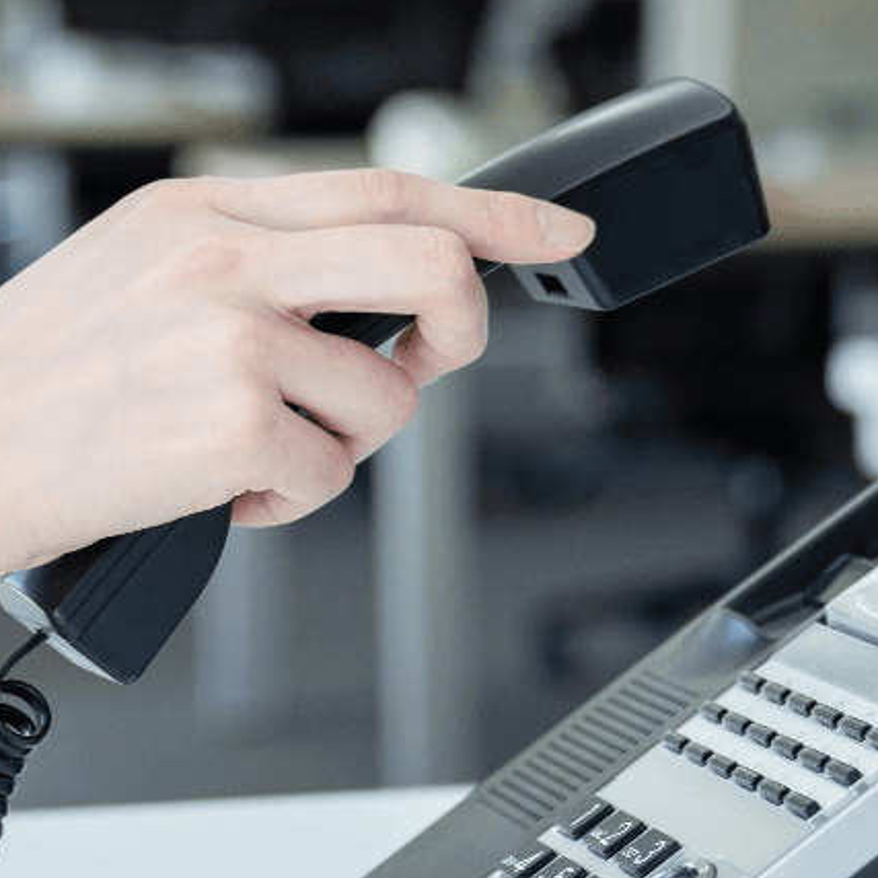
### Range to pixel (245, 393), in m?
0.753 metres

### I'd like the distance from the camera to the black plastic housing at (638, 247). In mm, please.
799 millimetres

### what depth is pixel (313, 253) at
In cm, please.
74.9 centimetres

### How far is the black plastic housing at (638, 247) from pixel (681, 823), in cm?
14.6 centimetres

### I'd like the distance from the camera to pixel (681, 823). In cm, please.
74.5 centimetres

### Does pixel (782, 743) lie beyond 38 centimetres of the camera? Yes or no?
yes

